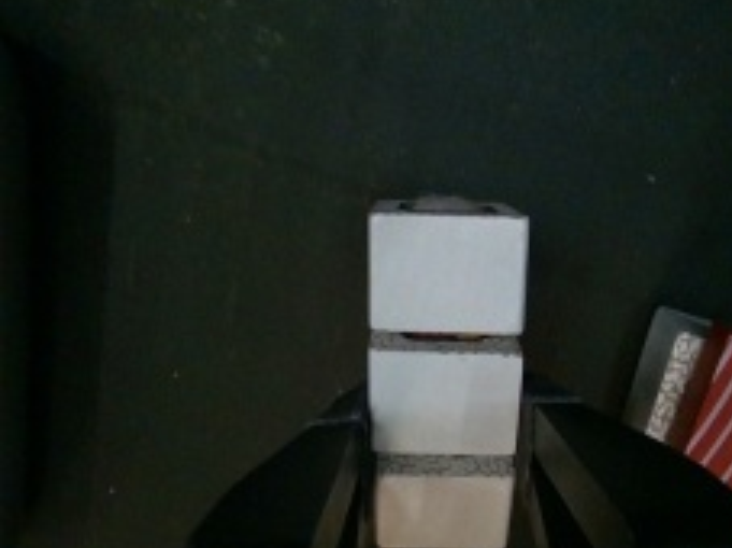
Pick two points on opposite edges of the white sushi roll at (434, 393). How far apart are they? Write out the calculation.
Real size ≈ 3.4 cm
Opposite edges: (369, 393), (517, 393)
Size in pixels = 517 - 369 = 148 px
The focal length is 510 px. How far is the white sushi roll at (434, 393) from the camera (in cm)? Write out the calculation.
Distance = focal length * real size / size in pixels = 510 * 3.4 / 148 = 11.7 cm
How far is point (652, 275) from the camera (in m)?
0.166
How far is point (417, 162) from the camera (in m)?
0.167
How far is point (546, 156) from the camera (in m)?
0.162
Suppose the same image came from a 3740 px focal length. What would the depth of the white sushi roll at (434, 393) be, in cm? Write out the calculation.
Distance = focal length * real size / size in pixels = 3740 * 3.4 / 148 = 85.9 cm
